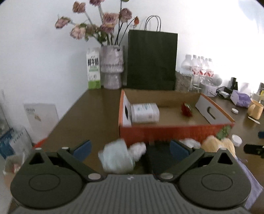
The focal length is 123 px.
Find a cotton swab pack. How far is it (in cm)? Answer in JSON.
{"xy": [144, 113], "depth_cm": 36.2}
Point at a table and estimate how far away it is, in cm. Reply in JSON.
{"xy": [92, 115], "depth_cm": 42.4}
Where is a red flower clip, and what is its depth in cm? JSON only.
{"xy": [186, 109], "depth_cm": 40.9}
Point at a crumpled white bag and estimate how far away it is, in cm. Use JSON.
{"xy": [116, 159], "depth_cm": 19.9}
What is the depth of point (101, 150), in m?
0.28
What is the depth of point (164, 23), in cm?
57.4
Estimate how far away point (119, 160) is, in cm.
19.8
